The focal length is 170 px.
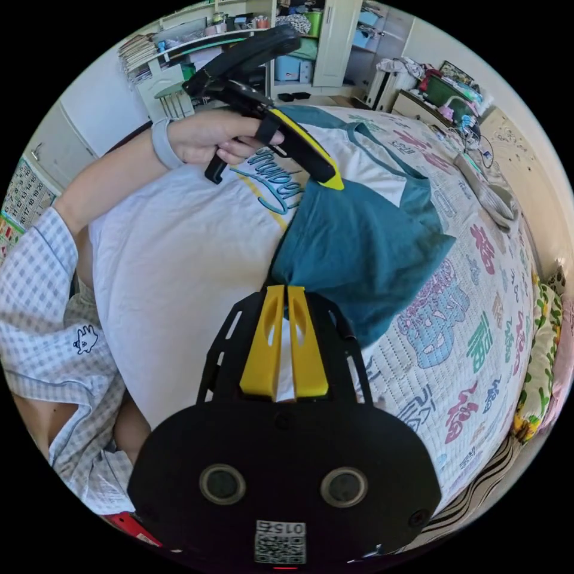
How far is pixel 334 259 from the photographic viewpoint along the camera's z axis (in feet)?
0.557

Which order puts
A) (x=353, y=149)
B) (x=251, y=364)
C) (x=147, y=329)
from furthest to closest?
(x=353, y=149)
(x=147, y=329)
(x=251, y=364)

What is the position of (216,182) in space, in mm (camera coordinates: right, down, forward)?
(-94, -143, 186)

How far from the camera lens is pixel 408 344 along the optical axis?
0.156 m

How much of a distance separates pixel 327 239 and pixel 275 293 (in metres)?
0.098

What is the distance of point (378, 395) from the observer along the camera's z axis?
14.6 centimetres

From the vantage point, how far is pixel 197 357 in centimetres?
14.9

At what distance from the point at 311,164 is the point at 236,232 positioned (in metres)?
0.115

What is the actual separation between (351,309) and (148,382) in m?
0.243

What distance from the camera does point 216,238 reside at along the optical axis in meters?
0.173

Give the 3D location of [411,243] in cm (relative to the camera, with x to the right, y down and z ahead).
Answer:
(15.6, -5.9, 17.4)

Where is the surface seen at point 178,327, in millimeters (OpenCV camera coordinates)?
(-114, 39, 153)

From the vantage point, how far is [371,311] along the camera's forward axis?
0.513ft

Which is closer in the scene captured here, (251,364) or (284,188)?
(251,364)

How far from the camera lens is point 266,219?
0.180 metres

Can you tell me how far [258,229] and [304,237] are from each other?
0.051 m

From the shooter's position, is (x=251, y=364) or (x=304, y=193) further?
(x=304, y=193)

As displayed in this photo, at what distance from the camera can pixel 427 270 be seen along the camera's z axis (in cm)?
16.1

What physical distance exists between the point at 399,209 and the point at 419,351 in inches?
7.21

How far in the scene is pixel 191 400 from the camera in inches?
5.48

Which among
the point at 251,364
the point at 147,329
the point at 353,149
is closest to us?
the point at 251,364

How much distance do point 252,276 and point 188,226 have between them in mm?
104

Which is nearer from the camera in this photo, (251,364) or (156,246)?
(251,364)
